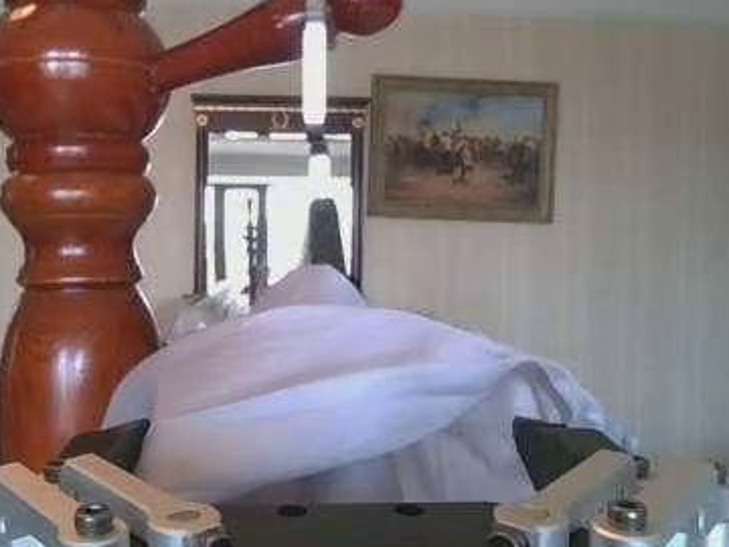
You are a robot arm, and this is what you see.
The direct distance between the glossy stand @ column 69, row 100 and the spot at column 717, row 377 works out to 3.84 m.
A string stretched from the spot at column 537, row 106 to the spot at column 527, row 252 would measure 0.64 m.
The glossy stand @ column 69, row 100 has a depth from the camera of 0.34 m.
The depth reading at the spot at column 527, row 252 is 3.60 m.
